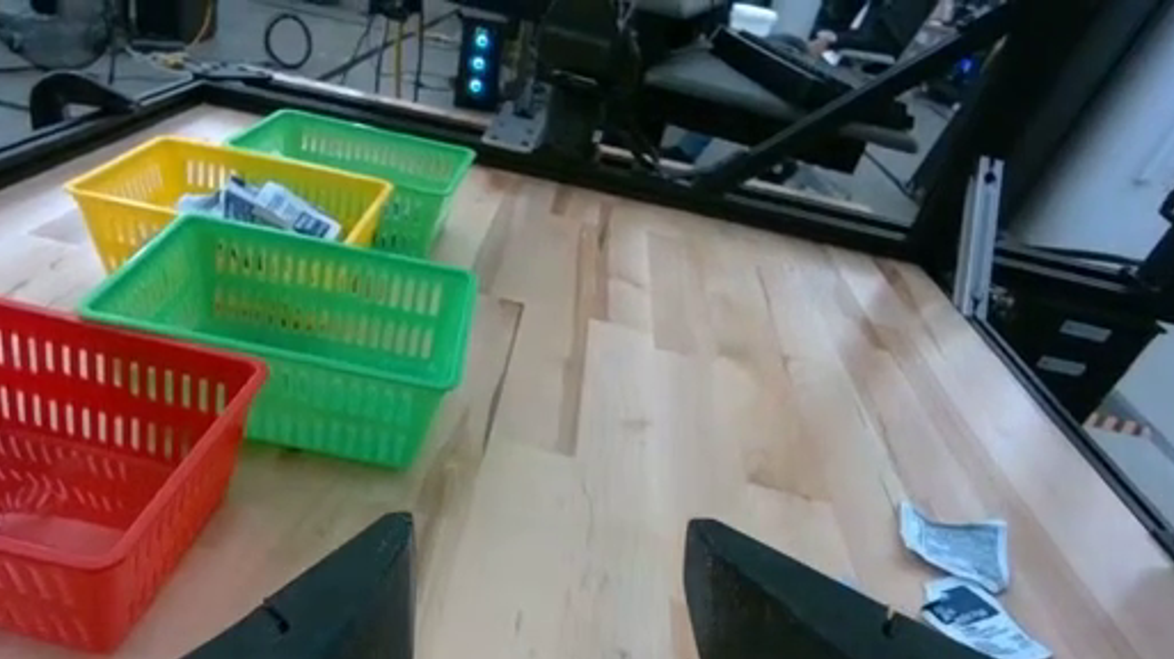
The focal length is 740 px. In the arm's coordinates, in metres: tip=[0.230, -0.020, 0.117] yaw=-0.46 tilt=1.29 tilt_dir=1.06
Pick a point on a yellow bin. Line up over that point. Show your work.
Yellow bin: at (127, 227)
Spot straight below the gripper: below the image
Offset right in the image ~ -0.201 m
Offset up in the image ~ 0.319 m
Image right, in the arm's axes = (cos(yaw), sin(yaw)) = (cos(-0.46), sin(-0.46)) = (0.896, -0.444)
Image up, in the arm's axes = (-sin(yaw), cos(yaw)) = (0.444, 0.896)
Move = offset right * image right + offset up * image up = -0.201 * (0.896, -0.444) + 0.319 * (0.444, 0.896) = (-0.038, 0.375) m
New position = tip + move = (0.230, -0.020) + (-0.038, 0.375) = (0.192, 0.355) m
Distance to move = sqrt((-0.038)**2 + 0.375**2) = 0.377 m
Lined up to begin with (within 0.02 m)? 0.377 >= 0.02, so no
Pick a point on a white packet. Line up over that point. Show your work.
White packet: at (966, 548)
Spot straight below the gripper: below the image
Offset right in the image ~ 0.257 m
Offset up in the image ~ 0.184 m
Image right, in the arm's axes = (cos(yaw), sin(yaw)) = (cos(-0.46), sin(-0.46)) = (0.896, -0.444)
Image up, in the arm's axes = (-sin(yaw), cos(yaw)) = (0.444, 0.896)
Move = offset right * image right + offset up * image up = 0.257 * (0.896, -0.444) + 0.184 * (0.444, 0.896) = (0.312, 0.051) m
New position = tip + move = (0.230, -0.020) + (0.312, 0.051) = (0.542, 0.031) m
Distance to move = sqrt(0.312**2 + 0.051**2) = 0.316 m
Lined up to begin with (within 0.02 m)? 0.316 >= 0.02, so no
